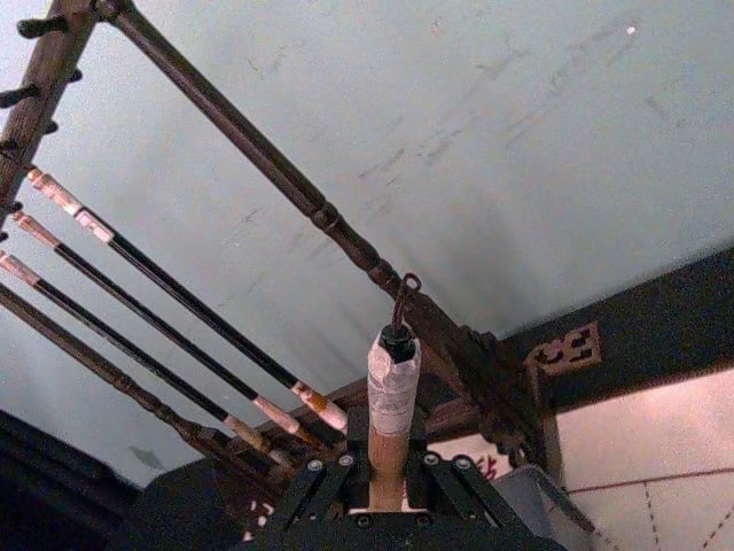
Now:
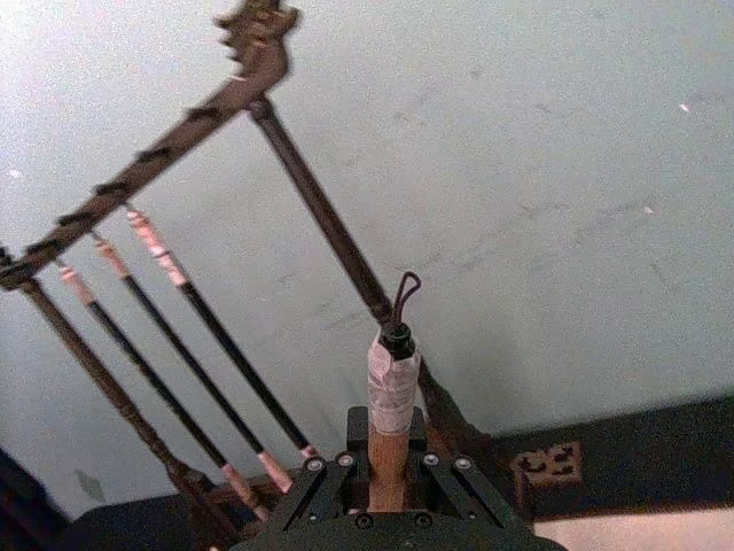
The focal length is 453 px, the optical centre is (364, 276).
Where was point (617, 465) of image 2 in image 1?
[640, 337]
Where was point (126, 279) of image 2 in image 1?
[59, 248]
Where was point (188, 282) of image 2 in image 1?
[117, 237]
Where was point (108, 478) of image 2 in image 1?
[155, 447]
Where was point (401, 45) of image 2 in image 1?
out of view
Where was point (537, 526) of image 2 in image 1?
[559, 418]
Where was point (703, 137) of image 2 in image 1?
out of view
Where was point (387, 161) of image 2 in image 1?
[314, 51]
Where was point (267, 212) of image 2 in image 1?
[209, 147]
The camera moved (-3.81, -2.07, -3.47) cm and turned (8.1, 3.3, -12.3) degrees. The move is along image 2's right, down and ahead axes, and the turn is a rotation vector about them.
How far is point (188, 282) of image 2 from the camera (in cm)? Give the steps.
In image 1: (117, 237)
Lens distortion: small
Corrected for the turn = (117, 237) rotated by (-8.1, -3.3, 12.3) degrees = (93, 245)
Disparity in x = 93 - 188 = -95 px
Pixels from centre = 93 - 364 = -271 px
Depth = (focal length × move right - pixels from centre × move ahead) / disparity = (453 × (-3.81) - (-271) × (-3.47)) / (-95) = (-1725.93 - 940.37) / (-95) = -2666.3 / (-95) = 28.1 cm
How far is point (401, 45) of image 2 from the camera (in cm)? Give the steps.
In image 1: out of view, so can't triangulate
Estimated depth ≈ 28.9 cm
